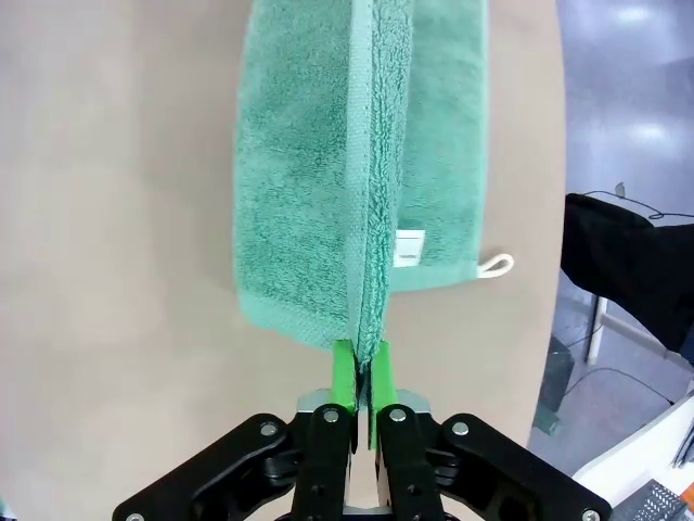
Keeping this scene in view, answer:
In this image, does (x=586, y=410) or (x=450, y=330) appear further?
(x=586, y=410)

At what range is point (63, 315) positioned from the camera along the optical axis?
227 mm

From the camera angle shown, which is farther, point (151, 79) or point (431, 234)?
point (431, 234)

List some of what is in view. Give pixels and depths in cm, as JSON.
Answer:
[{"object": "towel", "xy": [358, 164], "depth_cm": 12.7}, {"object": "small white tag", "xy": [409, 246], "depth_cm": 27.9}]

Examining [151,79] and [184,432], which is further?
[184,432]

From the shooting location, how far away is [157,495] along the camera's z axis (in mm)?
74

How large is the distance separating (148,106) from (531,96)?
0.289 meters

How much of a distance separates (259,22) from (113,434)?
323 millimetres

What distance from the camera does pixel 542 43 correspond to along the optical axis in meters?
0.269

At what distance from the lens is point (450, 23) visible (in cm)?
24.4

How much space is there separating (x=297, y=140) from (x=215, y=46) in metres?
0.095

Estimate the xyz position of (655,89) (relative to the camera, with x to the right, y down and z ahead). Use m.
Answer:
(1.577, -0.921, 1.416)

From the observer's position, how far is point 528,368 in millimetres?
354

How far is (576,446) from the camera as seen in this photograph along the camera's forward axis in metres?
1.912

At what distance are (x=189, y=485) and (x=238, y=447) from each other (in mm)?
18

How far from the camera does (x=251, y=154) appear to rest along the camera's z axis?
216 millimetres

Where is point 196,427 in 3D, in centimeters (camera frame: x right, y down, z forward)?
(-12.0, 12.5, 27.6)

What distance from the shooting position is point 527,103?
0.917ft
